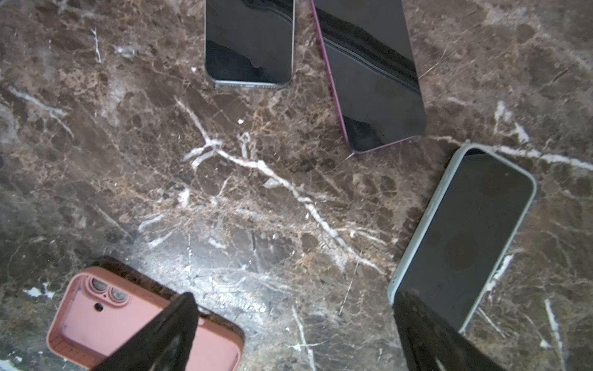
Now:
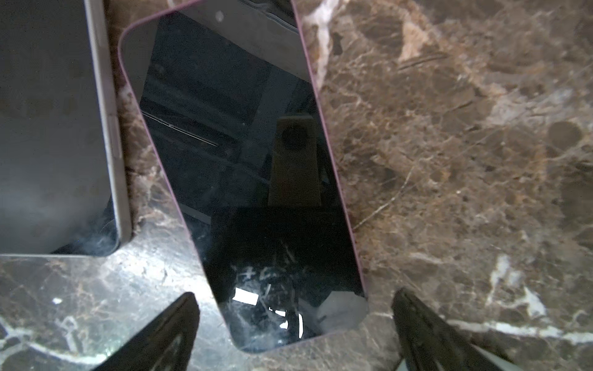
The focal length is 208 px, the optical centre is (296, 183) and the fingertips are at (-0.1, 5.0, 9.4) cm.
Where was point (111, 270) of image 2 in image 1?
[275, 102]
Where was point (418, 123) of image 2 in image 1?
[448, 22]
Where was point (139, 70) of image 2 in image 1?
out of view
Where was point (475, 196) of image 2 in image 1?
[481, 64]
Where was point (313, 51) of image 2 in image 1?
out of view
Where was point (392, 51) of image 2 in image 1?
out of view
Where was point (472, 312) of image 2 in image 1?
[486, 138]
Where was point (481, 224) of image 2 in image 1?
[486, 81]
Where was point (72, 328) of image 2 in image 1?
[246, 141]
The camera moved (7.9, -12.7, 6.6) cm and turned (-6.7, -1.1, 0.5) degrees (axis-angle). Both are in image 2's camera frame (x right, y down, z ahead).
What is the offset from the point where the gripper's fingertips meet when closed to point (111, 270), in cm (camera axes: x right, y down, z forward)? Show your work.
Match in image 1: (275, 102)
Lens distortion: small
Corrected for the turn = (275, 102) rotated by (6.7, 1.1, -0.5) degrees = (277, 73)
Parallax in y = 73 - 270 = -197 px
Pixels from centre = 73 - 183 = -110 px
Depth = (focal length * move down - pixels from centre * move ahead) / parallax = (208 * (-12.7) - (-110) * 6.6) / (-197) = (-2641.6 - (-726)) / (-197) = -1915.6 / (-197) = 9.7 cm
Right of the camera: about -8.7 cm
Down from the camera: about 3.8 cm
From the fingertips = (right, down, depth) - fingertips = (-8.7, 3.8, 9.7) - (-0.1, 5.0, 9.4) = (-8.6, -1.2, 0.3) cm
Between the fingers? no
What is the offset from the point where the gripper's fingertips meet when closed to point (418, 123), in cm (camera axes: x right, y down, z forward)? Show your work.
Match in image 1: (448, 22)
Lens distortion: small, but non-square pixels can throw off triangulation
Depth by eye: about 9.6 cm
Right of the camera: about 5.6 cm
Down from the camera: about -2.6 cm
From the fingertips = (right, down, depth) - fingertips = (5.6, -2.6, 9.6) - (-0.1, 5.0, 9.4) = (5.7, -7.6, 0.2) cm
Between the fingers? no
